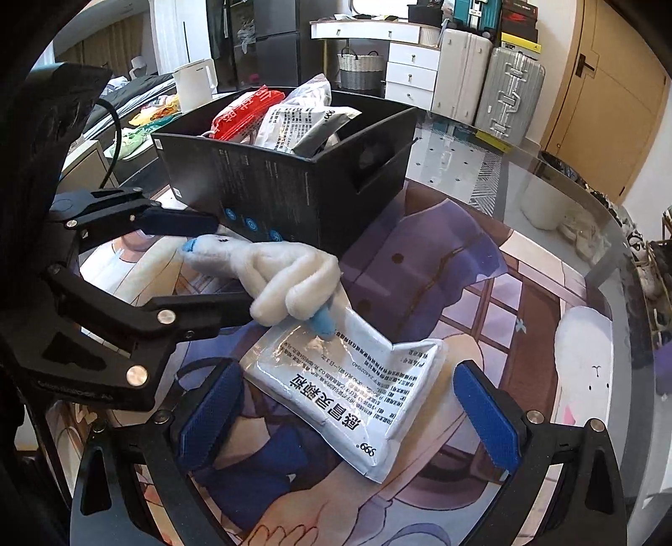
Q1. Tell me how far it is between pixel x=397, y=360 and pixel x=496, y=376. Answer in inches. Answer in JSON.
A1. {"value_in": 2.4}

Q2. Work out how far pixel x=279, y=170 is from pixel x=156, y=163. Answer in inches. Answer in JSON.
A2. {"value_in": 12.4}

Q3. Between pixel x=205, y=342 and pixel x=472, y=339, how far is it, in inches? Answer in JSON.
A3. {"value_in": 5.8}

Q4. Tell me the distance from the viewpoint to pixel x=444, y=103. Answer in inches. Answer in JSON.
A4. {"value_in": 50.3}

Q5. I want to know how far pixel x=279, y=170 is from the camera. Answer in inches. Answer in JSON.
A5. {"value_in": 3.8}

Q6. Work out how much farther pixel x=156, y=163 lies from the camera than pixel x=472, y=339 does. Answer in inches. Answer in JSON.
A6. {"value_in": 4.9}

Q7. Quick one: depth of pixel x=496, y=376, in inches? Answer in JSON.
A7. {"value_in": 4.6}

Q8. How far off is pixel x=205, y=342 from whoever took this picture, in inches? Answer in JSON.
A8. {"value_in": 4.9}

